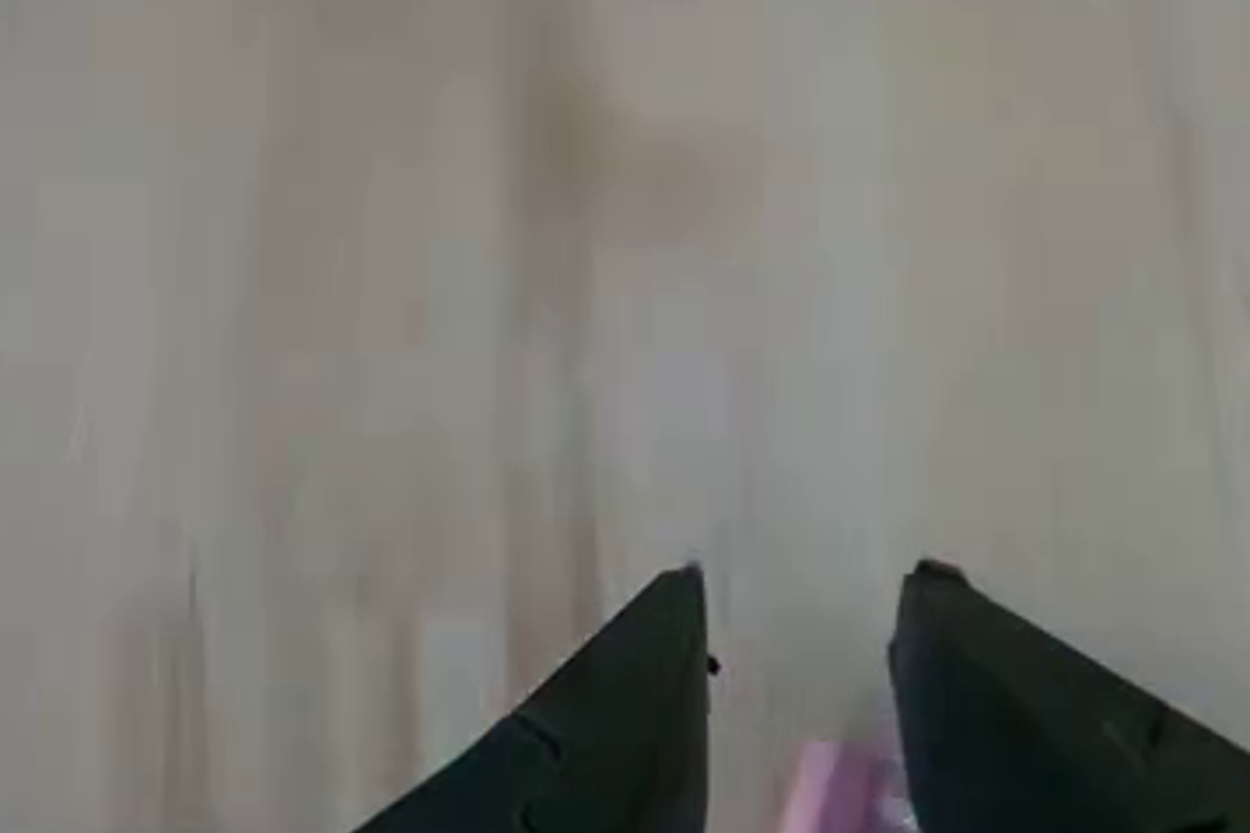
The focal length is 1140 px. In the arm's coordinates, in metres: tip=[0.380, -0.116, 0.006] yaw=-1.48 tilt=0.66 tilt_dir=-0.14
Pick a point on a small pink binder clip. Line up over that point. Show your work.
Small pink binder clip: pixel (821, 817)
Going straight down, the gripper lands at: (784, 645)
Gap right in the image ~ 0.002 m
Gap up in the image ~ -0.017 m
Image right, in the arm's axes = (cos(yaw), sin(yaw)) = (cos(-1.48), sin(-1.48)) = (0.091, -0.996)
Image up, in the arm's axes = (-sin(yaw), cos(yaw)) = (0.996, 0.091)
Move = gap right * image right + gap up * image up = 0.002 * (0.091, -0.996) + (-0.017) * (0.996, 0.091) = (-0.017, -0.004) m
New position = tip + move = (0.380, -0.116) + (-0.017, -0.004) = (0.363, -0.120) m
Distance to move = sqrt((-0.017)**2 + (-0.004)**2) = 0.017 m
Lined up already (within 0.02 m)? 0.017 < 0.02, so yes
